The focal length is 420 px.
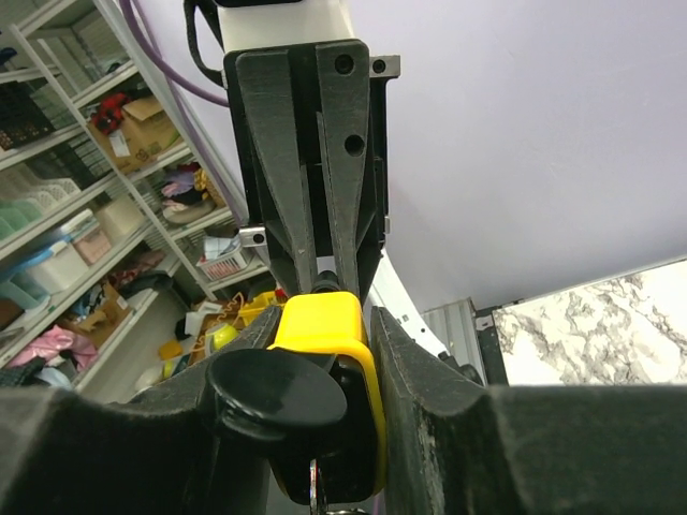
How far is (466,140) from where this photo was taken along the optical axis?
66.0 cm

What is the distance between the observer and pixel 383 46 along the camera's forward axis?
1.988 ft

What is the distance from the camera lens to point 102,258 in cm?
216.0

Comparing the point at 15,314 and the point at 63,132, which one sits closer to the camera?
the point at 15,314

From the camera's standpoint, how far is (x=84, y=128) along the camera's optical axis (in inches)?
81.98

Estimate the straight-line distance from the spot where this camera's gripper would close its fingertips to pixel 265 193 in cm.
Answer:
7.3

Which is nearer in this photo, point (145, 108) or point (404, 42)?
point (404, 42)

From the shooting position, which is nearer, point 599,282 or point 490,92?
point 490,92

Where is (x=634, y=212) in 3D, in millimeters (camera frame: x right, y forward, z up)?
(474, 685, 77)

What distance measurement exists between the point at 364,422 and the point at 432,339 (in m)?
0.45

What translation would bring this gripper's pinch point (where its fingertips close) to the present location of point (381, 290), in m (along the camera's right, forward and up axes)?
(0.050, 0.377, -0.018)

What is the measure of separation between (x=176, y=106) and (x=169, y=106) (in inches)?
0.46

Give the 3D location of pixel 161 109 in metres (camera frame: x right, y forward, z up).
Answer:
(-0.946, 2.141, 0.767)

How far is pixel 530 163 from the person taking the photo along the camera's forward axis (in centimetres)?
66.6

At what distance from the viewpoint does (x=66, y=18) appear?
1991 millimetres

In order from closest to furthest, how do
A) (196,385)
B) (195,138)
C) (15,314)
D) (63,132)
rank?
1. (196,385)
2. (195,138)
3. (15,314)
4. (63,132)

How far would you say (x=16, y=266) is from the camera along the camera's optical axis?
1839mm

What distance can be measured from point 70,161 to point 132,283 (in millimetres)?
774

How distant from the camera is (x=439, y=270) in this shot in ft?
2.60

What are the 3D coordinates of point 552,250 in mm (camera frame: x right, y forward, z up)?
(364, 741, 16)

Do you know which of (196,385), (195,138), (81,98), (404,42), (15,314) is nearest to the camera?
(196,385)

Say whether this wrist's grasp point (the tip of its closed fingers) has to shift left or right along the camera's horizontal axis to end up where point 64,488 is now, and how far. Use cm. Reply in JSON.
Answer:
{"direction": "left", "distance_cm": 1.8}

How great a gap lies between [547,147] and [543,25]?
173mm

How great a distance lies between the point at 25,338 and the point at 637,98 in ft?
6.83

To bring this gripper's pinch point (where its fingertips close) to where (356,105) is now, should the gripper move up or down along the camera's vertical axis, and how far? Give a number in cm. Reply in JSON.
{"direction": "up", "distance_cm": 8.1}

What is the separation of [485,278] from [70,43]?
2.46 meters

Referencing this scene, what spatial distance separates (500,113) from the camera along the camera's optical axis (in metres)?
0.63
